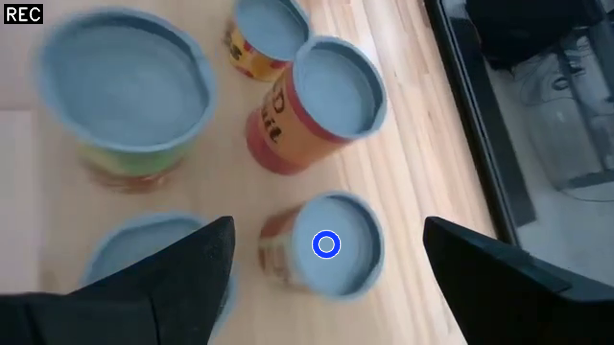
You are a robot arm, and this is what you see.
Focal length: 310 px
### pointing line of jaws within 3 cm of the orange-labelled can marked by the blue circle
no

